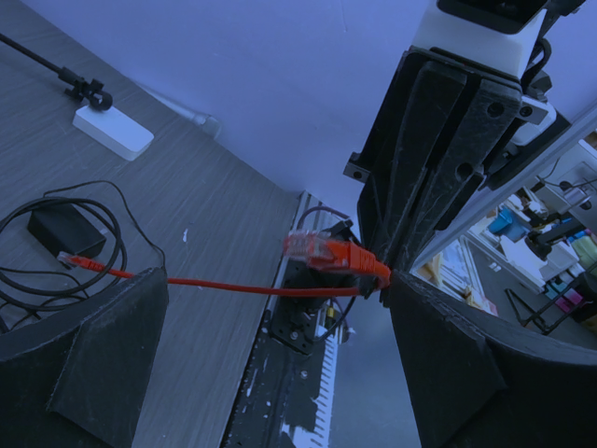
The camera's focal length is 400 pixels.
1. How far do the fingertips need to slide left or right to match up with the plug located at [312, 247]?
right: 12 mm
